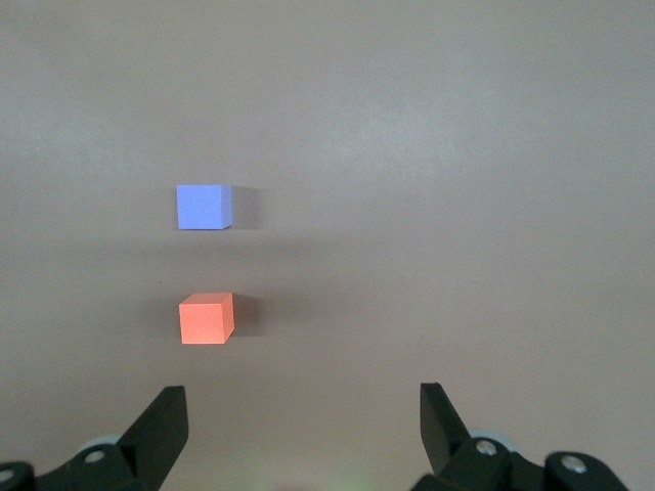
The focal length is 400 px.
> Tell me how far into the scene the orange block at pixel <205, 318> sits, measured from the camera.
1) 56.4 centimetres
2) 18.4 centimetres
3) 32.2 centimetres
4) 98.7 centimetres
1
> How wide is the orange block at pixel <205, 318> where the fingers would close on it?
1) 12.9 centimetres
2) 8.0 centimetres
2
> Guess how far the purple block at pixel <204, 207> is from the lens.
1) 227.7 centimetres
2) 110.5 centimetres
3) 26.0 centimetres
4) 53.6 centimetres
4
